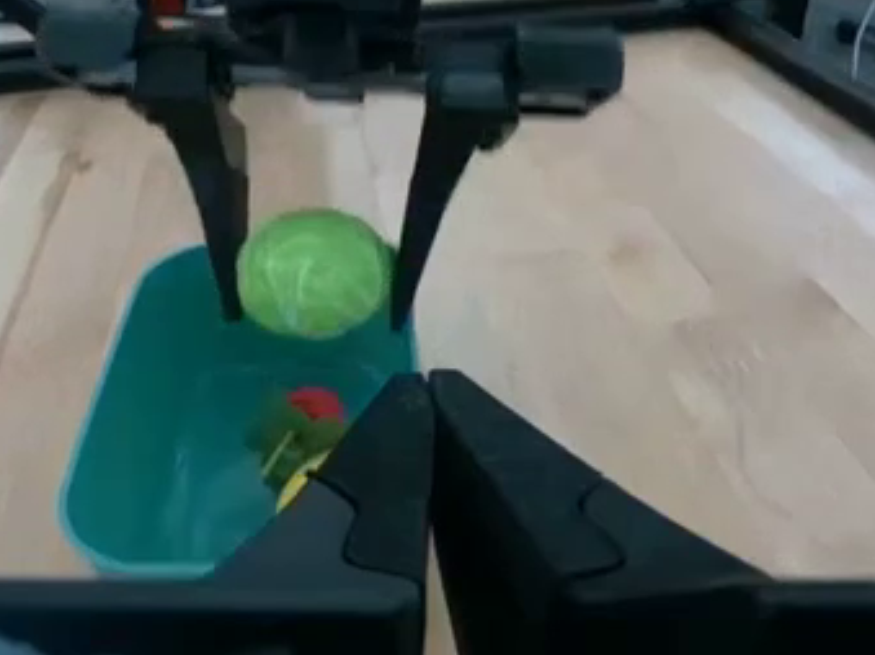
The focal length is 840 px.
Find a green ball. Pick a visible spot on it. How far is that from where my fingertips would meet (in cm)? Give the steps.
Where the fingertips would meet: at (422, 404), depth ≈ 10.9 cm
Green ball: at (313, 266), depth ≈ 25.7 cm
Ahead = object depth − fingertip depth = 25.7 − 10.9 = 14.8 cm
Right of the fingertips ≈ -1.9 cm
Down from the fingertips ≈ -1.7 cm
Total distance = √(ahead² + right² + down²) = √(14.8² + (-1.9)² + (-1.7)²) = 15.0 cm
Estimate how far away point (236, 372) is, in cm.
35.0
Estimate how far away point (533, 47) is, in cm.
25.6
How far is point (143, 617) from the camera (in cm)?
3.4
